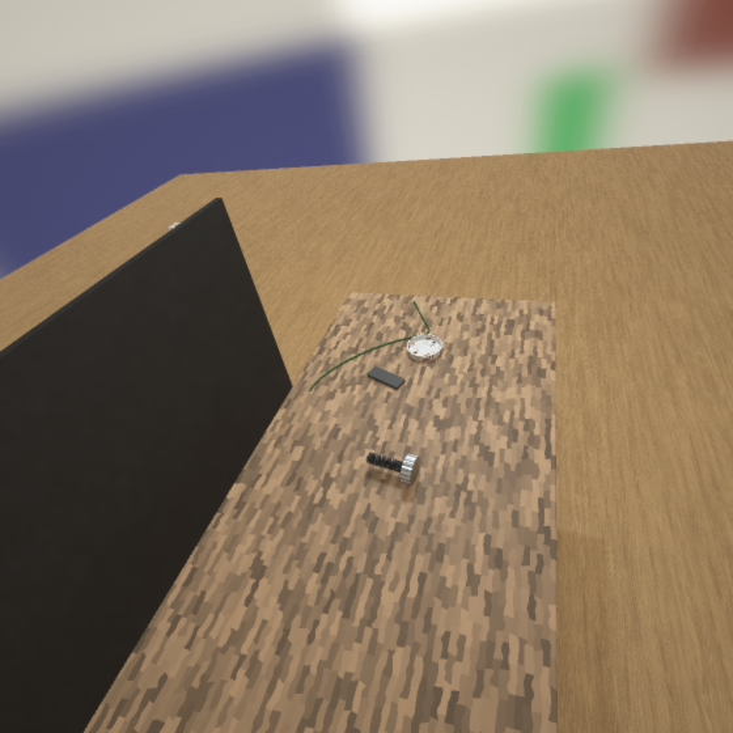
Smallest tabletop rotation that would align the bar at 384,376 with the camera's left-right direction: 40°
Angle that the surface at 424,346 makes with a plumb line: 88°
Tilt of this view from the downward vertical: 49°
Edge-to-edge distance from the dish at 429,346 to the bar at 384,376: 6.4 centimetres
